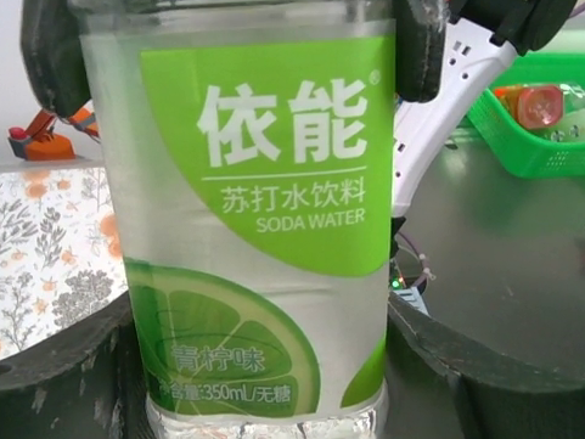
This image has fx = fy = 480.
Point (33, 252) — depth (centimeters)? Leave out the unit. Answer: 59.7
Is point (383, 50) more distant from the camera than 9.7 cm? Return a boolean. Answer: False
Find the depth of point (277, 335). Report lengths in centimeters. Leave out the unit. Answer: 8.8
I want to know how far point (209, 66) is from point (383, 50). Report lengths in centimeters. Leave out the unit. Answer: 2.7
